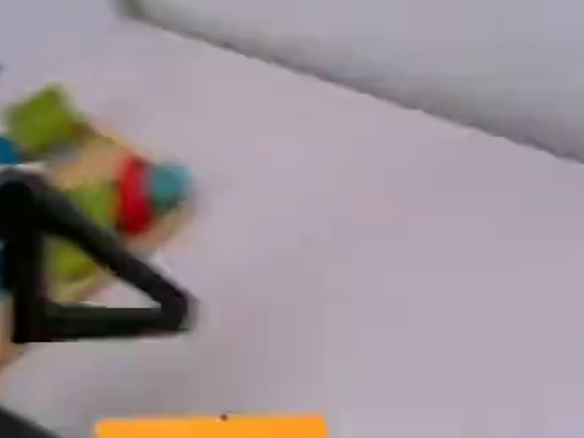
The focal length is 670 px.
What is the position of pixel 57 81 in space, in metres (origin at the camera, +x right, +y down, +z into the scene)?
(-0.277, -0.163, 0.776)

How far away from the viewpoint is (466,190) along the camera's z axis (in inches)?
18.50

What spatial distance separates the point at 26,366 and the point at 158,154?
232 mm

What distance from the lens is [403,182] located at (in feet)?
1.612

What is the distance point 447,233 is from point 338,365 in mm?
119

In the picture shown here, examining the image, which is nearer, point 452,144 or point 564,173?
point 564,173

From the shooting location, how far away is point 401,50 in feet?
1.841

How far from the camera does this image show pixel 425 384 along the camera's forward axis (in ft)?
1.199

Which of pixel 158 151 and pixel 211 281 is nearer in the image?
pixel 211 281

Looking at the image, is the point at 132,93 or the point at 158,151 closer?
the point at 158,151

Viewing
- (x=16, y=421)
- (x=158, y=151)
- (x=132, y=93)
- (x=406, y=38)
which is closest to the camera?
(x=16, y=421)

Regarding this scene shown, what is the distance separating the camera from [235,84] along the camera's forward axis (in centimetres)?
65.7

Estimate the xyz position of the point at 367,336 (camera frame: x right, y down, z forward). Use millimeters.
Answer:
(43, 69, 397)

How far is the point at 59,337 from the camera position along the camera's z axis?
0.246 metres

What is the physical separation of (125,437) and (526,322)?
0.331 m

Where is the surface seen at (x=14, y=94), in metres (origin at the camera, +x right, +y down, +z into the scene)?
(-0.334, -0.150, 0.785)

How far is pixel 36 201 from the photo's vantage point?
23.1cm

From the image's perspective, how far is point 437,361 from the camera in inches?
14.72

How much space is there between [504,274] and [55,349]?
29.6 centimetres

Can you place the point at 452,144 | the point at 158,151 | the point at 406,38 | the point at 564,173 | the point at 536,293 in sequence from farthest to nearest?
the point at 158,151
the point at 406,38
the point at 452,144
the point at 564,173
the point at 536,293

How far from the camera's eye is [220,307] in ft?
1.451

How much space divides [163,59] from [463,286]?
46.5cm

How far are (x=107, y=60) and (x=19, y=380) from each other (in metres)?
0.453
